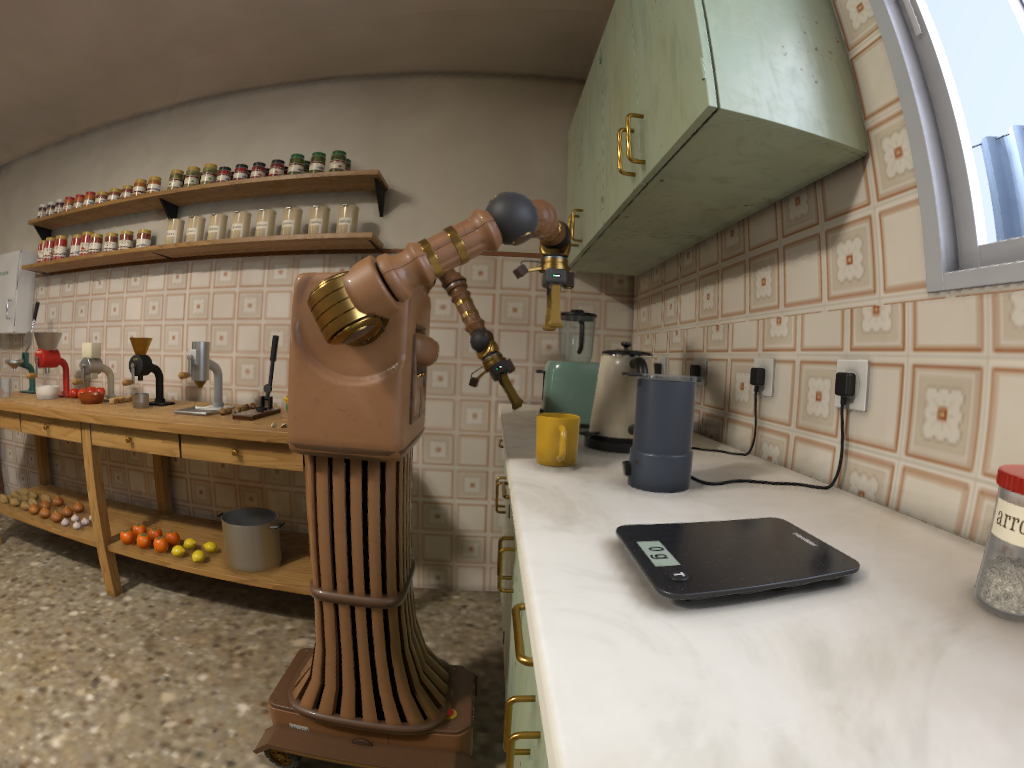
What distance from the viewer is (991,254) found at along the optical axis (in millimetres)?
388

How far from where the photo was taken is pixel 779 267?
0.903m

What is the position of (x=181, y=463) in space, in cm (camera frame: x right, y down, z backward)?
(-165.1, 39.7, -197.4)

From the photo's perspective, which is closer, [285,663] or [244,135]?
[285,663]

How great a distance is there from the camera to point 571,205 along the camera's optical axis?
5.957 ft

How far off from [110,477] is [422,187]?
90.17 inches

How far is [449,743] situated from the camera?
0.919 meters

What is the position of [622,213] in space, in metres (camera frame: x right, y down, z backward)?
(0.277, -0.427, -1.126)

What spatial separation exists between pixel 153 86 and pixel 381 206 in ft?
4.943

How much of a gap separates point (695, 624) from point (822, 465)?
604 millimetres

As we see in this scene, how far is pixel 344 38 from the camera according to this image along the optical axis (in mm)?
1580

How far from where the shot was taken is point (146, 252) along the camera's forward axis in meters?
1.746

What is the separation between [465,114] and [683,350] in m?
1.445

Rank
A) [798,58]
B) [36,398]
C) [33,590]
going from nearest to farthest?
1. [798,58]
2. [33,590]
3. [36,398]

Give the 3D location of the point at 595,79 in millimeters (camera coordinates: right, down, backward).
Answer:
(271, -988, -1320)

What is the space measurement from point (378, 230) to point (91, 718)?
7.047 feet

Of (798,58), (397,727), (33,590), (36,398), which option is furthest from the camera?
(36,398)

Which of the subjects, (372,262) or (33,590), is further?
(33,590)

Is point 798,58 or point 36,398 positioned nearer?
point 798,58

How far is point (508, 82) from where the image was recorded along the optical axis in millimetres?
1945

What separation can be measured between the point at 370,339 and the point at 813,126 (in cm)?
84.8

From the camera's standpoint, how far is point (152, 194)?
169.8cm

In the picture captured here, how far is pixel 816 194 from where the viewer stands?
74.6cm
